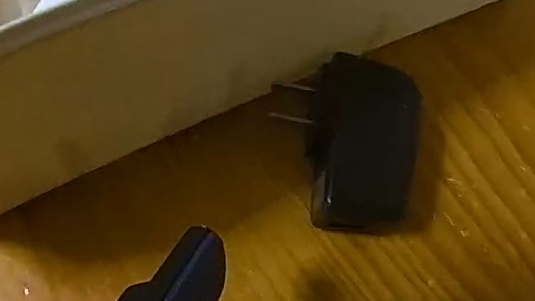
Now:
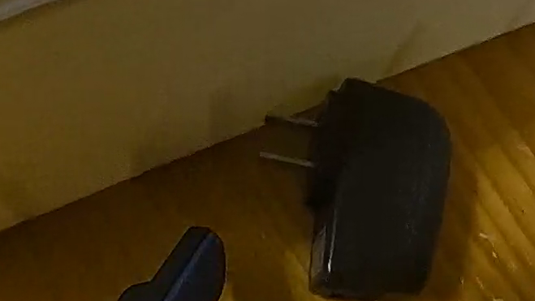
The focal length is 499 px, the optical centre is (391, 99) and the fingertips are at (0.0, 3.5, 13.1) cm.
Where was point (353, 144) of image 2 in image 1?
[342, 110]
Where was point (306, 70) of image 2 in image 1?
[305, 46]
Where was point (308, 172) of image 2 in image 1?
[308, 128]
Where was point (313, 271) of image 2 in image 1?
[314, 208]
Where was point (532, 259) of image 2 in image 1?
[492, 199]
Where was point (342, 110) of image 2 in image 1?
[332, 83]
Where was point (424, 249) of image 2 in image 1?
[401, 192]
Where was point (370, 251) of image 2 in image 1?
[359, 197]
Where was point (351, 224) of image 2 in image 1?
[342, 175]
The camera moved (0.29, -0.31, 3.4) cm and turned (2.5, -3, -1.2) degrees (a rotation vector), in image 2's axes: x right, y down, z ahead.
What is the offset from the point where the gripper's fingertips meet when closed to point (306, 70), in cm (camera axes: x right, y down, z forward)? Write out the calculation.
In image 1: (305, 46)
Lens distortion: small
With the camera's turn undone = (305, 46) rotated by (-2.5, 3, 1.2) degrees = (333, 67)
Parallax in x = 333 - 306 = 27 px
Pixels from centre = 333 - 391 = -58 px
Depth = (focal length · move right - pixels from centre · move ahead) / parallax = (499 · 0.29 - (-58) · 3.4) / 27 = (144.71 - (-197.2)) / 27 = 341.91 / 27 = 12.7 cm
Right of the camera = (x - centre x) · depth / focal length = (306 - 391) · 12.7 / 499 = -2.2 cm
Down from the camera = (y - centre y) · depth / focal length = (70 - 99) · 12.7 / 499 = -0.7 cm
From the fingertips = (right, down, depth) - fingertips = (-2.2, -0.7, 12.7) - (0.0, 3.5, 13.1) = (-2.2, -4.2, -0.4) cm
If I closed now, would that point be between the fingertips? no
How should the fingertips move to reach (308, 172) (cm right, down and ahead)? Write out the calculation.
In image 1: (308, 128)
Lens distortion: small
With the camera's turn undone = (308, 128) rotated by (-2.5, 3, 1.2) degrees = (334, 148)
Parallax in x = 334 - 308 = 26 px
Pixels from centre = 334 - 391 = -57 px
Depth = (focal length · move right - pixels from centre · move ahead) / parallax = (499 · 0.29 - (-57) · 3.4) / 26 = (144.71 - (-193.8)) / 26 = 338.51 / 26 = 13.0 cm
Right of the camera = (x - centre x) · depth / focal length = (308 - 391) · 13.0 / 499 = -2.2 cm
Down from the camera = (y - centre y) · depth / focal length = (172 - 99) · 13.0 / 499 = 1.9 cm
From the fingertips = (right, down, depth) - fingertips = (-2.2, 1.9, 13.0) - (0.0, 3.5, 13.1) = (-2.2, -1.6, -0.1) cm
If I closed now, would that point be between the fingertips? maybe
